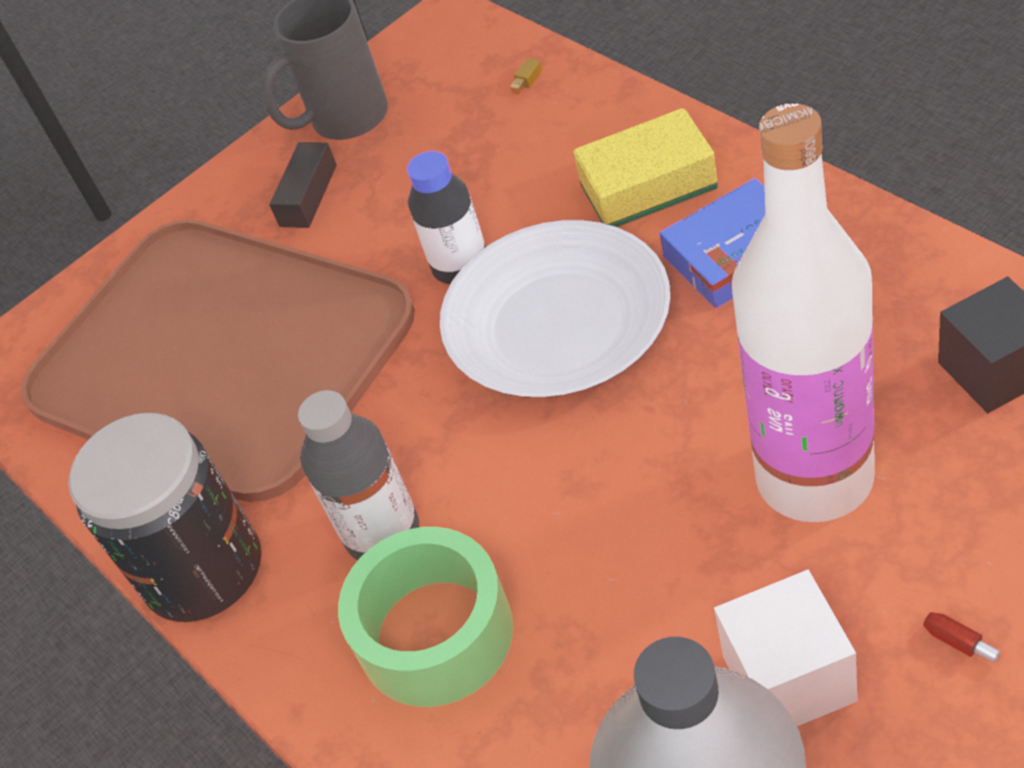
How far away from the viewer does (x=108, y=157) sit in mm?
2600

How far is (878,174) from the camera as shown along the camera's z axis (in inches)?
86.38

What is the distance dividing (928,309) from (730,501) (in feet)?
0.677

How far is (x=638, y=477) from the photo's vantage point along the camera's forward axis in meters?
0.970

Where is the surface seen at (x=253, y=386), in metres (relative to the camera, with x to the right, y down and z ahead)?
(-0.194, 0.002, 1.088)

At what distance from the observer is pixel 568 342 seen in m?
1.051

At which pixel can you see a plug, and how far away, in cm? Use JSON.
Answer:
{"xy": [959, 636], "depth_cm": 83.8}

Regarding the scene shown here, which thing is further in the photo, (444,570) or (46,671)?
(46,671)

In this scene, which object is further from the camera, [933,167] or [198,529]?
[933,167]

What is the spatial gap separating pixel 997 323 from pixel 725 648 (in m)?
0.277

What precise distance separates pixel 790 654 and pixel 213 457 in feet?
1.498

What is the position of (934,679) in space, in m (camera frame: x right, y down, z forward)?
(0.245, 0.171, 0.840)

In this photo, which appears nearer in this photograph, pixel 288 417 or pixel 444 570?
pixel 444 570

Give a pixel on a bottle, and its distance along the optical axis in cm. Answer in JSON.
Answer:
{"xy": [805, 334], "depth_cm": 78.0}

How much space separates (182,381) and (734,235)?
0.429 metres

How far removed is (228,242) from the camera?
3.918 feet

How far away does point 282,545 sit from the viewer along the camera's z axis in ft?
3.261

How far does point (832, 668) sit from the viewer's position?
801mm

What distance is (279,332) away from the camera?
1.118 metres
